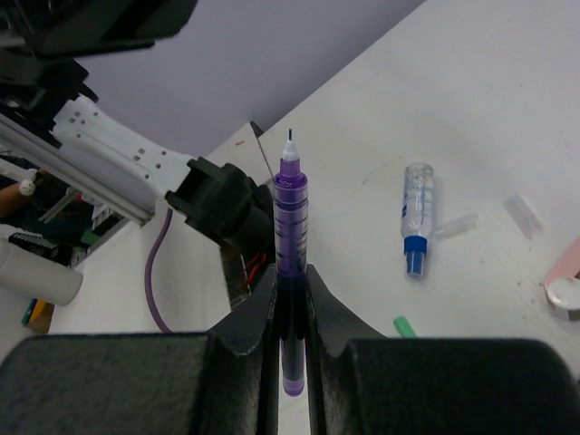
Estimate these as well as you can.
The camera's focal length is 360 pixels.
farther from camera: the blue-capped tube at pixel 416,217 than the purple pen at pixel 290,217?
Yes
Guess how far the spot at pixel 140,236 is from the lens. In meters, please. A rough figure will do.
0.74m
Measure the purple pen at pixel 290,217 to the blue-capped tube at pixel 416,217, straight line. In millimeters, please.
292mm
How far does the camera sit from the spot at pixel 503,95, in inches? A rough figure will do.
16in
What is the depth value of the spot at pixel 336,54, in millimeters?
660mm
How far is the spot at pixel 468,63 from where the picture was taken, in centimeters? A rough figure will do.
47cm
